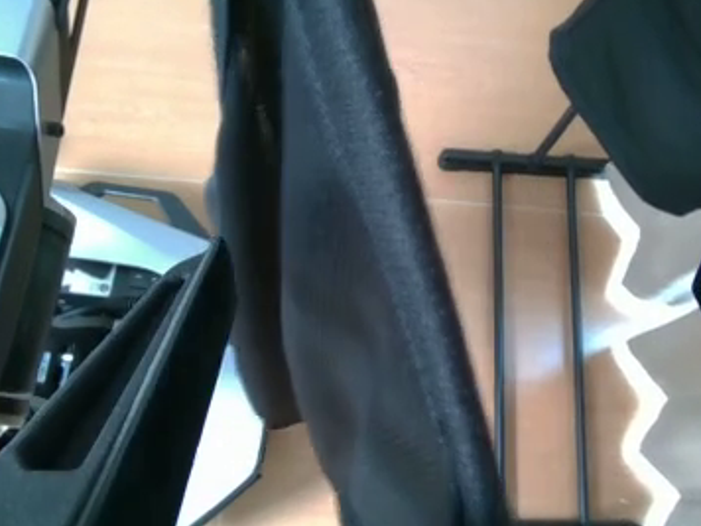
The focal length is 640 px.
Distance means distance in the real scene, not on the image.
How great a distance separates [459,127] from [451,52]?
0.568 feet

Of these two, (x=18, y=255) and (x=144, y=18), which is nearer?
(x=18, y=255)

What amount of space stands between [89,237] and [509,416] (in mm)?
792

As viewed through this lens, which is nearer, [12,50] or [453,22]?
[12,50]

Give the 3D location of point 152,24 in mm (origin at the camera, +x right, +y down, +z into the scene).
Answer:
(-404, -493, 1399)

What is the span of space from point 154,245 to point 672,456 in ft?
3.282

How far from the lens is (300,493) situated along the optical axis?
115.0cm

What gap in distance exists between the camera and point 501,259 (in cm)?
123.7

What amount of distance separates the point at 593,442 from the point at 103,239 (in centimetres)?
93.6

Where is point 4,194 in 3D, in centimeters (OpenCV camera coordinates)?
(-22.1, -4.4, 43.9)

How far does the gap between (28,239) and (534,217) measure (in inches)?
39.69

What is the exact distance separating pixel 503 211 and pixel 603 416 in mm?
446

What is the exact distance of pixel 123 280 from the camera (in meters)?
1.100

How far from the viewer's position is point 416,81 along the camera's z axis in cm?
135.4

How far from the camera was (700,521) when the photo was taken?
1041 millimetres

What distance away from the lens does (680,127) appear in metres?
0.604

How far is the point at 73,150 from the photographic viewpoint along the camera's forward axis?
1.325 meters

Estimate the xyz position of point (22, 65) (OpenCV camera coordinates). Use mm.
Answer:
(-209, -126, 441)

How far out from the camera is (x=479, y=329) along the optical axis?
47.69 inches

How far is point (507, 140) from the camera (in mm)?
1308
